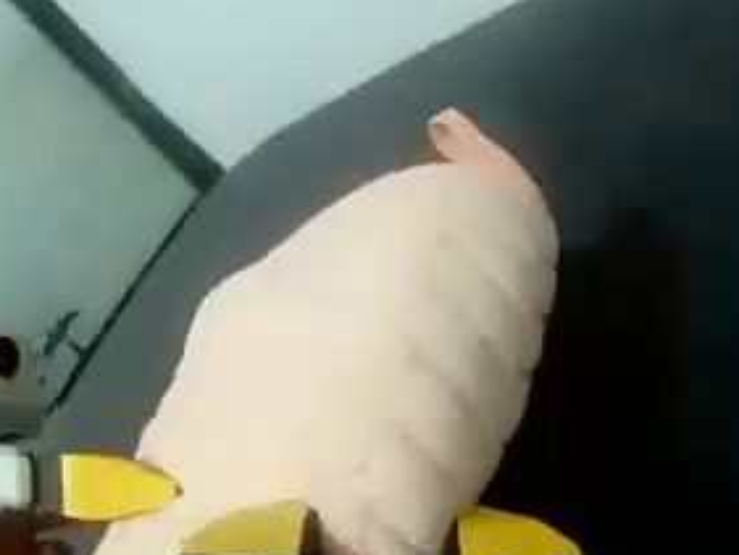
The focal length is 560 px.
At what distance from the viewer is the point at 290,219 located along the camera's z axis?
0.519m

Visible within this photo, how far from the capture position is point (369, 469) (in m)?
0.105

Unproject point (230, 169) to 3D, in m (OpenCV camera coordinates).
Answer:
(-0.249, -0.190, 0.955)

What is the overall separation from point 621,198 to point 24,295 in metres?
0.929

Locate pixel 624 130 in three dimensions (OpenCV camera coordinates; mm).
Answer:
(130, -74, 255)

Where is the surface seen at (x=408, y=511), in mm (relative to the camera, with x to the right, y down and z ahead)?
(7, 45, 100)

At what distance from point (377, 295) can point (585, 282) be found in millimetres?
121

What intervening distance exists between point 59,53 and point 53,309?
1.559 ft

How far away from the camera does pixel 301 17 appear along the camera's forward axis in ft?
2.254

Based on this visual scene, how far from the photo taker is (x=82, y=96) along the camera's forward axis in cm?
90.8

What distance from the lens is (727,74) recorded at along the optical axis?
0.723 ft

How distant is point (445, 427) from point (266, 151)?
2.541 ft

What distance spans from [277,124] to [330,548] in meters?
0.860

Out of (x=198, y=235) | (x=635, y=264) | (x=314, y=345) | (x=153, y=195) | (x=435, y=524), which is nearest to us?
(x=435, y=524)

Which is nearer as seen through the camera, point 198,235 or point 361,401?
point 361,401

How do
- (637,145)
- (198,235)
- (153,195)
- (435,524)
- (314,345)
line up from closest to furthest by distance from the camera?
(435,524) < (314,345) < (637,145) < (198,235) < (153,195)

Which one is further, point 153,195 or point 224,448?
point 153,195

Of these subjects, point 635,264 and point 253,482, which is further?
point 635,264

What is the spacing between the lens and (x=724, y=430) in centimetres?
13.1

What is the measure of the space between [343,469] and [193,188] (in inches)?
40.63

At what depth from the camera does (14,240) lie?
0.821 m

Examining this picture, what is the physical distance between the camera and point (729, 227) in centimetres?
17.2

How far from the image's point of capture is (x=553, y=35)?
0.396 metres
